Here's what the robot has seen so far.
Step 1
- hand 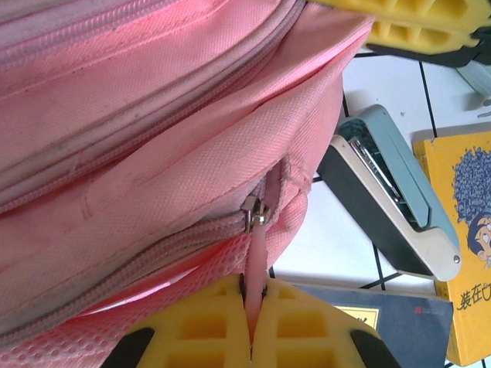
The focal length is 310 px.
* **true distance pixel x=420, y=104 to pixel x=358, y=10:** 226 mm
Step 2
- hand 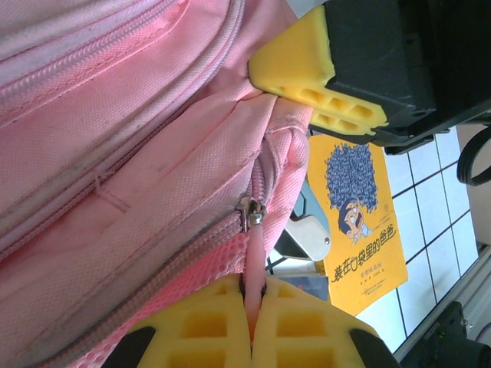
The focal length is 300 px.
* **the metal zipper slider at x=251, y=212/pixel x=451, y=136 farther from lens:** Pixel x=451, y=136
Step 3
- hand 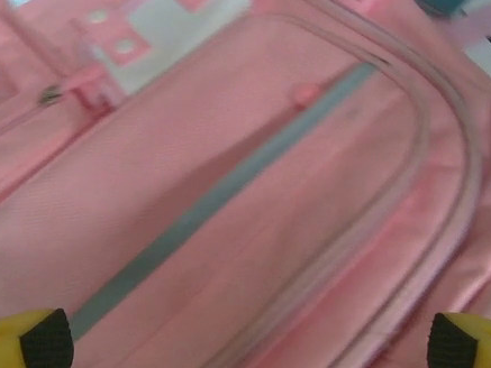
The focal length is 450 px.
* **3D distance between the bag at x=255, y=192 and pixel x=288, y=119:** 51 mm
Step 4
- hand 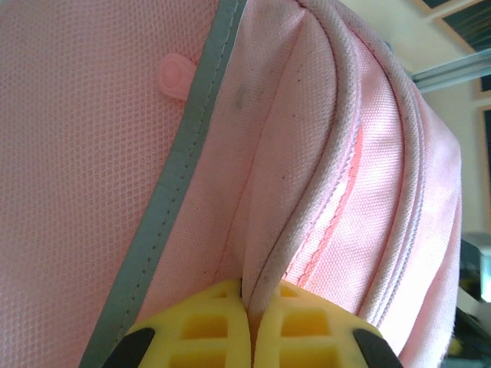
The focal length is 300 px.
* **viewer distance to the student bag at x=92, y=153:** 98 mm
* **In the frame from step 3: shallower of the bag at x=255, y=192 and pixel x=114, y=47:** The bag at x=255, y=192
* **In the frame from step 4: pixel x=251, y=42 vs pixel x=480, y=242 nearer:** Pixel x=251, y=42
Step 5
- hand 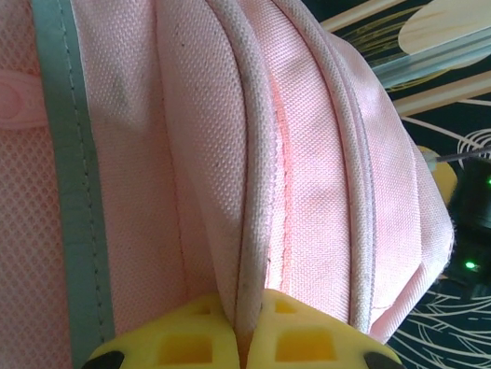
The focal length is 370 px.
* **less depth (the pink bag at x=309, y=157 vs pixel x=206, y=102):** Pixel x=206, y=102
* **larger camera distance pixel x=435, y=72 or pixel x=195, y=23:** Pixel x=435, y=72
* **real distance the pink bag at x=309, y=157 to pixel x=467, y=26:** 799 mm
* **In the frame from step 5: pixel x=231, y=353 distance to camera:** 64 mm
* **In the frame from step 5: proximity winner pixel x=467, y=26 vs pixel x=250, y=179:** Pixel x=250, y=179
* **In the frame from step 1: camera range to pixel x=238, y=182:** 108 mm
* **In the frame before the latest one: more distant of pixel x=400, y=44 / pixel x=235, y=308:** Pixel x=400, y=44
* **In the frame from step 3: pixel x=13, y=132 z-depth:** 257 mm
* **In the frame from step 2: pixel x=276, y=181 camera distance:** 126 mm
